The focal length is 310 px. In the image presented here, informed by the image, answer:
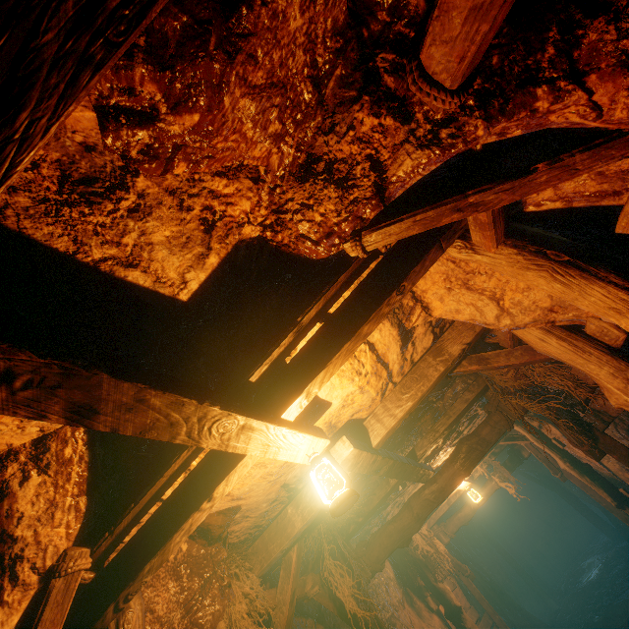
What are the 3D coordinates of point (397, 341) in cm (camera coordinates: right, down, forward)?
(86, 28, 325)

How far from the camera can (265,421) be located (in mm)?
2006

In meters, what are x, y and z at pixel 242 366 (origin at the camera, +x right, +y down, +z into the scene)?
(-0.48, 0.35, 2.11)

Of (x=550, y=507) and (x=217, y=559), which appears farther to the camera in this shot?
(x=550, y=507)

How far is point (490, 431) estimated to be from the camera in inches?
197

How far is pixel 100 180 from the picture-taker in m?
1.26

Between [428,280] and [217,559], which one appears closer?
[428,280]

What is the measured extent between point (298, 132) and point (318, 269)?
821mm

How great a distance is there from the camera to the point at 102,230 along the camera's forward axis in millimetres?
1365

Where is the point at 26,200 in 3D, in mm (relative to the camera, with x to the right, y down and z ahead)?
(-1073, -422, 1170)

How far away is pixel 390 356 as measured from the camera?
3.27 metres

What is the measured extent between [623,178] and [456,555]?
13.9 metres

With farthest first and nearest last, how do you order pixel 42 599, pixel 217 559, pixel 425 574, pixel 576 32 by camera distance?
1. pixel 425 574
2. pixel 217 559
3. pixel 42 599
4. pixel 576 32

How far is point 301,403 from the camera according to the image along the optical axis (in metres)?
2.21

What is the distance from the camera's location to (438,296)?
303 cm

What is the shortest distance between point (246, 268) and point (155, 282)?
52cm

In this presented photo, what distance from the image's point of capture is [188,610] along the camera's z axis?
2994 millimetres

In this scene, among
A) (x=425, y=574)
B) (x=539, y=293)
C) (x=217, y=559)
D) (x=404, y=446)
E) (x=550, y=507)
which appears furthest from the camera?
(x=550, y=507)

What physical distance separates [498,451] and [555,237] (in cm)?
972

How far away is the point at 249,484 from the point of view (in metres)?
3.09

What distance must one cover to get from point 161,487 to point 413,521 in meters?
4.43

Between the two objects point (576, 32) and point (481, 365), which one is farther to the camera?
point (481, 365)

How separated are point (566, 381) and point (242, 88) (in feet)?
13.0
